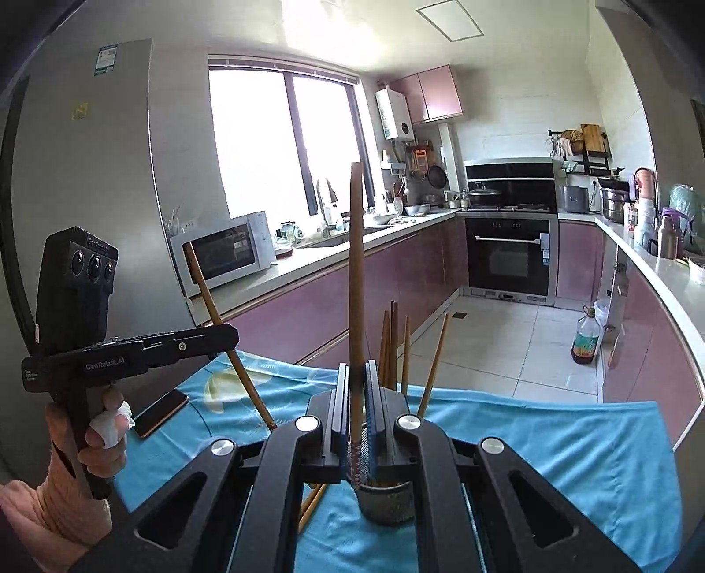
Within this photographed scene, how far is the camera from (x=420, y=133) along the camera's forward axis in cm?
244.6

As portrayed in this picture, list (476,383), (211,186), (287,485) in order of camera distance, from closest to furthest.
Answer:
(287,485) → (211,186) → (476,383)

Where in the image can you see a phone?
(161, 412)

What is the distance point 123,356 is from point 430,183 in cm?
291.8

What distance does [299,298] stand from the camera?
1072 mm

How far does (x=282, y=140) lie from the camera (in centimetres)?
162.1

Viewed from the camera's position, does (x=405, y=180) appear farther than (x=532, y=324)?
Yes

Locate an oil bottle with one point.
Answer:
(586, 340)

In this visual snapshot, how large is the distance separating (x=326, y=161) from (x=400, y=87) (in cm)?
132.2

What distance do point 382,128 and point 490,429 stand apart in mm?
2630

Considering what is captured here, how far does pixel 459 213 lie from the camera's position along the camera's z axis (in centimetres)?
213.7

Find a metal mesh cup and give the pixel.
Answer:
(390,500)

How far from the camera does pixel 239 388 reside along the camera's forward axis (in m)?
0.502

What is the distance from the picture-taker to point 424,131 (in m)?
2.412

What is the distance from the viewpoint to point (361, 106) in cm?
203.8

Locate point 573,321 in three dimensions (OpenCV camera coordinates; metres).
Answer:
(1.698, 0.129, 1.589)

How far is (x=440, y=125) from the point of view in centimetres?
225.6

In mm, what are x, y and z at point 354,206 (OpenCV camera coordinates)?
(0, -41, 108)

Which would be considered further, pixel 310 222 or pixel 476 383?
pixel 310 222

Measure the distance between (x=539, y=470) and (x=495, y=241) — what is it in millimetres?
2176

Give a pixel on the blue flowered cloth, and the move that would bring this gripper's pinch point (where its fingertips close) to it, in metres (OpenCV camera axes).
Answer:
[551,450], offset (0.251, 0.149, 0.110)
